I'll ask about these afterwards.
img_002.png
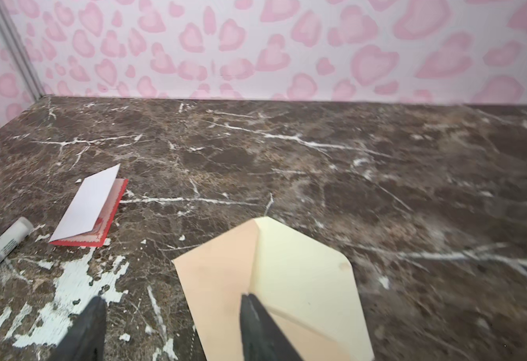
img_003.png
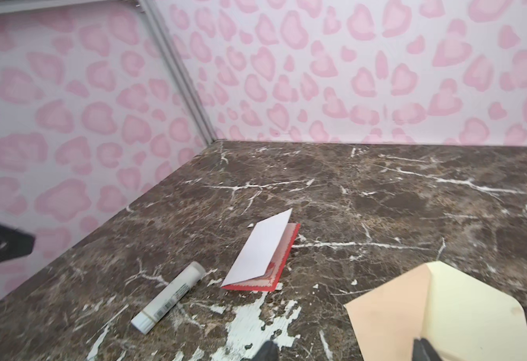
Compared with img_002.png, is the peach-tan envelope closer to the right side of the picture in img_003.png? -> yes
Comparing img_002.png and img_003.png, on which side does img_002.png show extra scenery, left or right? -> right
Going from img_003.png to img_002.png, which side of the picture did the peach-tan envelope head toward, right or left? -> left
